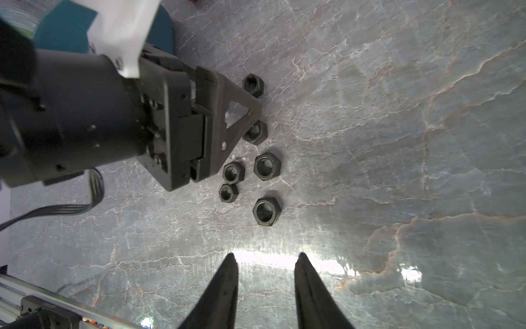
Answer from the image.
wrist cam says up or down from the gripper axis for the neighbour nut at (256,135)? Up
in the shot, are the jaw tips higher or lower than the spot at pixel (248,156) Lower
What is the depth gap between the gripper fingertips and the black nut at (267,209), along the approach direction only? Approximately 3.2 inches
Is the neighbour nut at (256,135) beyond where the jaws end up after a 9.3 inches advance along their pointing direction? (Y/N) N
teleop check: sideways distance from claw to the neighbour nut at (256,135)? 0.3 inches left
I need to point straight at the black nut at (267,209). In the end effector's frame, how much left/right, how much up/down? 0.1 inches right, then 1.3 inches down
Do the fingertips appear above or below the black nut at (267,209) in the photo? Below
